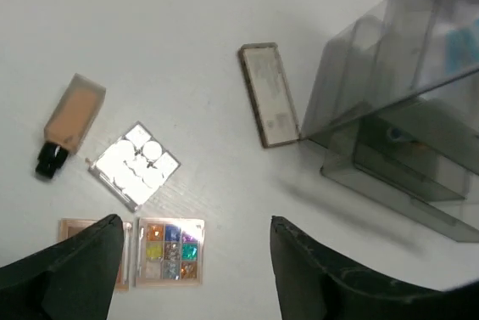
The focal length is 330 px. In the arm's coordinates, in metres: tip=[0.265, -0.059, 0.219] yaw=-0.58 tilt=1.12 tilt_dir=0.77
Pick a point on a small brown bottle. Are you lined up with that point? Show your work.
Small brown bottle: pixel (75, 114)
Going straight down, the gripper lands at: (119, 236)
Error right in the image ≈ -0.051 m
Error up in the image ≈ 0.111 m
Image right, in the arm's axes = (cos(yaw), sin(yaw)) = (cos(-0.58), sin(-0.58)) = (0.836, -0.548)
Image up, in the arm's axes = (-sin(yaw), cos(yaw)) = (0.548, 0.836)
Move = error right × image right + error up × image up = -0.051 × (0.836, -0.548) + 0.111 × (0.548, 0.836) = (0.018, 0.121) m
Goal = tip + move = (0.265, -0.059) + (0.018, 0.121) = (0.283, 0.062) m
Length of the move = √(0.018² + 0.121²) = 0.122 m
Lined up (within 0.02 m)? 0.122 ≥ 0.02, so no
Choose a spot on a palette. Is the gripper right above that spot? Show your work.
Palette: pixel (171, 242)
Going straight down, the gripper lands at: (119, 236)
Error right in the image ≈ 0.053 m
Error up in the image ≈ -0.005 m
Image right, in the arm's axes = (cos(yaw), sin(yaw)) = (cos(-0.58), sin(-0.58)) = (0.836, -0.548)
Image up, in the arm's axes = (-sin(yaw), cos(yaw)) = (0.548, 0.836)
Move = error right × image right + error up × image up = 0.053 × (0.836, -0.548) + (-0.005) × (0.548, 0.836) = (0.042, -0.033) m
Goal = tip + move = (0.265, -0.059) + (0.042, -0.033) = (0.307, -0.092) m
Length of the move = √(0.042² + (-0.033)²) = 0.053 m
Lined up (within 0.02 m)? 0.053 ≥ 0.02, so no
